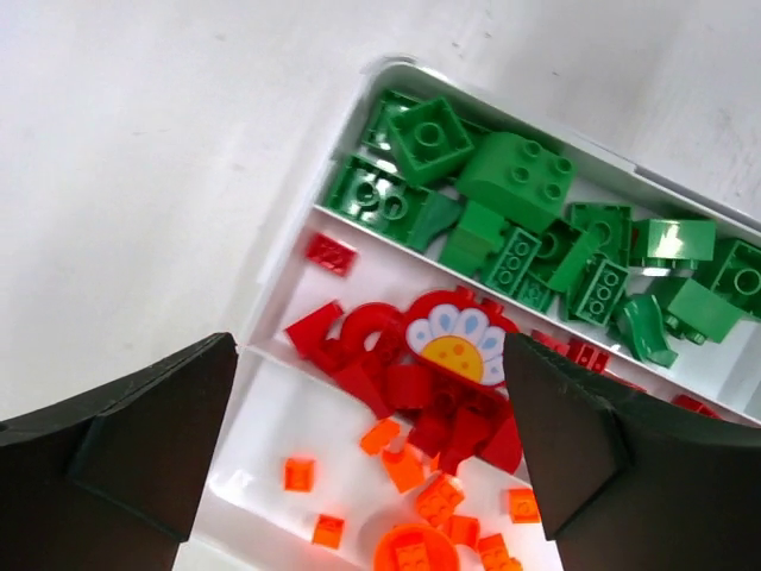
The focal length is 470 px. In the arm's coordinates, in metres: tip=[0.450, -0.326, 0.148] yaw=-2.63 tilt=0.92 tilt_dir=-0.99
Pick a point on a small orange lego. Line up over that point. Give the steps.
Small orange lego: pixel (328, 529)
Going straight down, the gripper lands at: (390, 326)
Offset right in the image: about -0.036 m
Offset up in the image: about -0.116 m
Image right, in the arm's axes = (cos(yaw), sin(yaw)) = (cos(-2.63), sin(-2.63)) = (-0.872, -0.490)
Image up, in the arm's axes = (-sin(yaw), cos(yaw)) = (0.490, -0.872)
Move = offset right * image right + offset up * image up = -0.036 * (-0.872, -0.490) + (-0.116) * (0.490, -0.872) = (-0.025, 0.119) m
Goal = tip + move = (0.450, -0.326) + (-0.025, 0.119) = (0.425, -0.207) m
Length of the move = sqrt((-0.025)^2 + 0.119^2) = 0.122 m
Lined up to begin with (within 0.02 m)? 0.122 >= 0.02, so no
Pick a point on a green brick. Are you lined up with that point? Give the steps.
Green brick: pixel (519, 179)
Going straight down, the gripper lands at: (390, 326)
Offset right in the image: about 0.061 m
Offset up in the image: about 0.067 m
Image right, in the arm's axes = (cos(yaw), sin(yaw)) = (cos(-2.63), sin(-2.63)) = (-0.872, -0.490)
Image up, in the arm's axes = (-sin(yaw), cos(yaw)) = (0.490, -0.872)
Move = offset right * image right + offset up * image up = 0.061 * (-0.872, -0.490) + 0.067 * (0.490, -0.872) = (-0.020, -0.088) m
Goal = tip + move = (0.450, -0.326) + (-0.020, -0.088) = (0.430, -0.414) m
Length of the move = sqrt((-0.020)^2 + (-0.088)^2) = 0.090 m
Lined up (within 0.02 m)? 0.090 >= 0.02, so no
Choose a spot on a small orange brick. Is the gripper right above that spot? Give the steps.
Small orange brick: pixel (521, 502)
Going straight down, the gripper lands at: (390, 326)
Offset right in the image: about 0.072 m
Offset up in the image: about -0.100 m
Image right, in the arm's axes = (cos(yaw), sin(yaw)) = (cos(-2.63), sin(-2.63)) = (-0.872, -0.490)
Image up, in the arm's axes = (-sin(yaw), cos(yaw)) = (0.490, -0.872)
Move = offset right * image right + offset up * image up = 0.072 * (-0.872, -0.490) + (-0.100) * (0.490, -0.872) = (-0.112, 0.052) m
Goal = tip + move = (0.450, -0.326) + (-0.112, 0.052) = (0.338, -0.274) m
Length of the move = sqrt((-0.112)^2 + 0.052^2) = 0.123 m
Lined up (within 0.02 m)? 0.123 >= 0.02, so no
